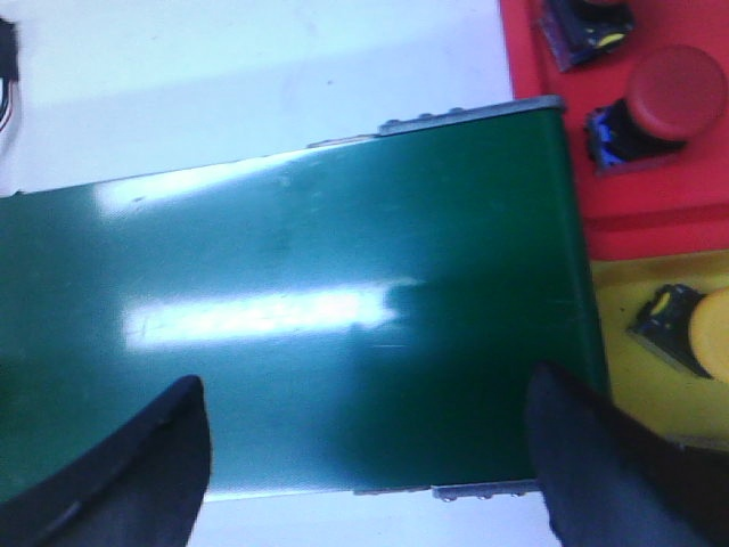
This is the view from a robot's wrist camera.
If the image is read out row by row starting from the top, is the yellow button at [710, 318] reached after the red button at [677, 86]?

yes

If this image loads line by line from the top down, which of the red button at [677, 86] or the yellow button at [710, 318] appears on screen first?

the red button

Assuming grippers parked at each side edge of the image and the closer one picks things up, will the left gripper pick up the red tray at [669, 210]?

no

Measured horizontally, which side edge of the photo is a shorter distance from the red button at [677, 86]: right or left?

right

